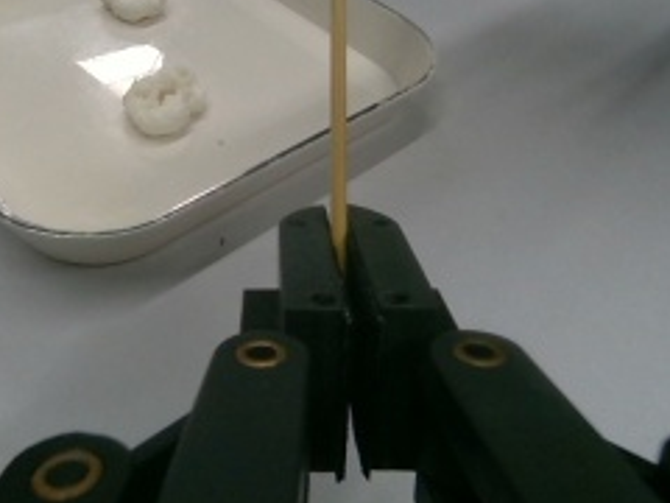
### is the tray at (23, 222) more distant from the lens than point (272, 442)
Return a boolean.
True

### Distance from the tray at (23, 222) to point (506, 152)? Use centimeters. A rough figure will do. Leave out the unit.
15

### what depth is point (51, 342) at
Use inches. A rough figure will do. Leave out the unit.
5

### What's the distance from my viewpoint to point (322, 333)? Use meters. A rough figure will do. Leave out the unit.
0.08

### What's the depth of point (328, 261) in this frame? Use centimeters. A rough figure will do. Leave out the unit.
9

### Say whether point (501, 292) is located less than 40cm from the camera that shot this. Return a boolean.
True

